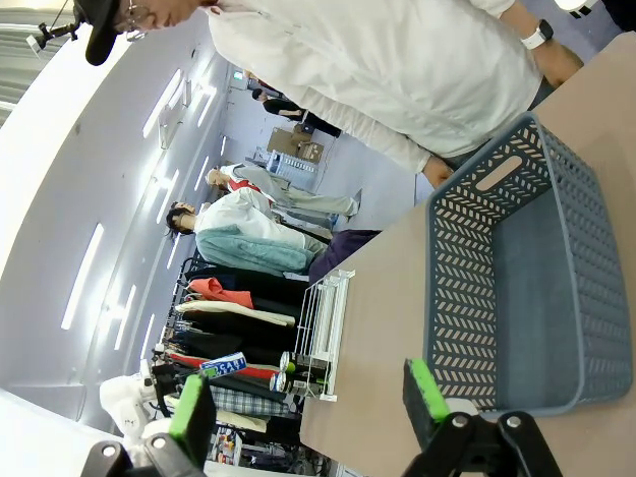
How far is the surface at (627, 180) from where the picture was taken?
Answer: 312 mm
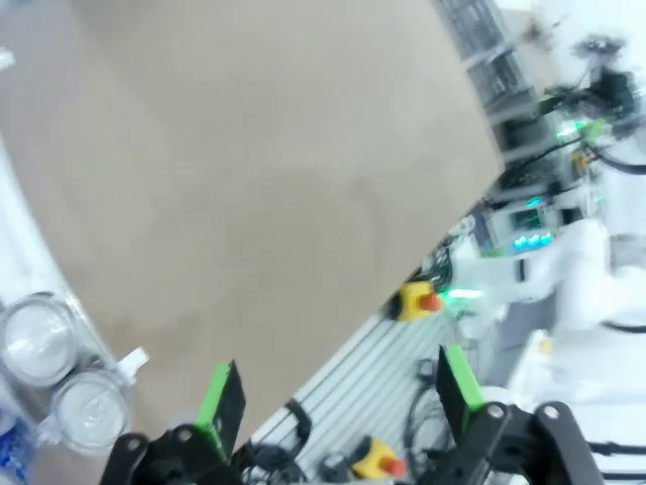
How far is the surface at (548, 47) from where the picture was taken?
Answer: 2253 mm
